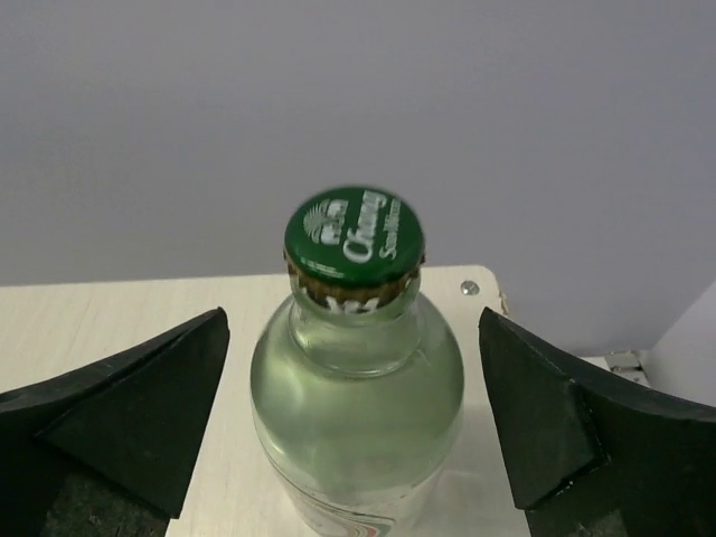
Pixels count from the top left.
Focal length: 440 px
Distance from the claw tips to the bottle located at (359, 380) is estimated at 0.048m.
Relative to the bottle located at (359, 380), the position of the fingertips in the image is higher.
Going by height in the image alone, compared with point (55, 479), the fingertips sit higher.
